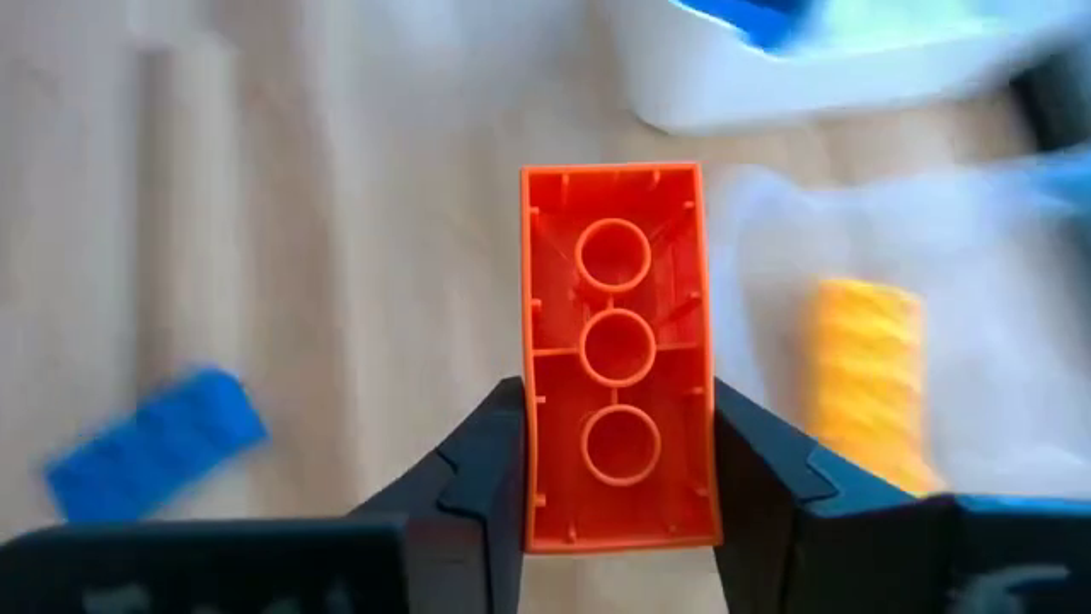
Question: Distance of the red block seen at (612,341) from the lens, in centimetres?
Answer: 9.5 cm

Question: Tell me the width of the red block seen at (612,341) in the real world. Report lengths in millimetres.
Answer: 30 mm

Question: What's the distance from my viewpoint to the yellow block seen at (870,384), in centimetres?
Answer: 20.5 cm

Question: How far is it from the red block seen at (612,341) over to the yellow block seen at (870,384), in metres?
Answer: 0.155 m

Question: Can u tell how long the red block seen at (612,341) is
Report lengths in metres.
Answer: 0.062 m

